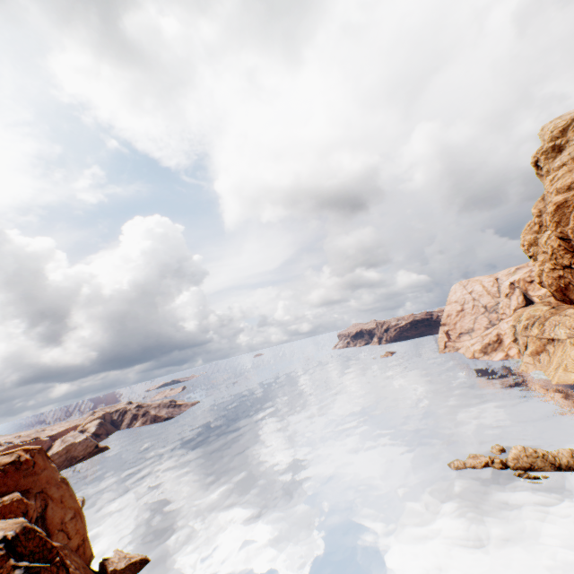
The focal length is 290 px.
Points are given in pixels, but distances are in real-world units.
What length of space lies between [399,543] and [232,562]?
68.5 ft

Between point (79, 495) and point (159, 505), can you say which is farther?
point (79, 495)

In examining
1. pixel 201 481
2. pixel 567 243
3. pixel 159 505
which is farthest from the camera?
pixel 201 481

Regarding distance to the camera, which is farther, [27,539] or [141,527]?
[141,527]

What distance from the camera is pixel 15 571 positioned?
23.2m

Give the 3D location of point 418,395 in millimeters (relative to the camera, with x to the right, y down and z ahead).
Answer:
(36367, 29913, 79438)

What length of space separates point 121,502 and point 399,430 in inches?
2407

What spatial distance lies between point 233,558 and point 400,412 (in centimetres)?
4864

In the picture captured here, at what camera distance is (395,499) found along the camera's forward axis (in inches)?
1588

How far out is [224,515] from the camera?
47000mm

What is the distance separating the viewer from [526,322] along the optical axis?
7956cm

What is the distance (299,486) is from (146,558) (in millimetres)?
24088

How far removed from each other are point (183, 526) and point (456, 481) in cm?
4291

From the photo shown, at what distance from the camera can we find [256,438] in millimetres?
78625

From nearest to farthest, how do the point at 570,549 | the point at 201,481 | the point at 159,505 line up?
the point at 570,549, the point at 159,505, the point at 201,481

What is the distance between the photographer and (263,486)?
52.8 meters

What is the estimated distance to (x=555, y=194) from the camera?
28984mm

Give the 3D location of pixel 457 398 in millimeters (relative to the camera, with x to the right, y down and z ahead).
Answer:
(41635, 27210, 69938)

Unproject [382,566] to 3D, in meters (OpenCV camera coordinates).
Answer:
(10.19, 29.81, 30.62)

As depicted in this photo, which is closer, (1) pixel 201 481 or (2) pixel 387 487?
(2) pixel 387 487

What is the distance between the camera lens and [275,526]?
41.1 metres

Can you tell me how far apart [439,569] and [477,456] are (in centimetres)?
2112

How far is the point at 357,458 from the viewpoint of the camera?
177 ft
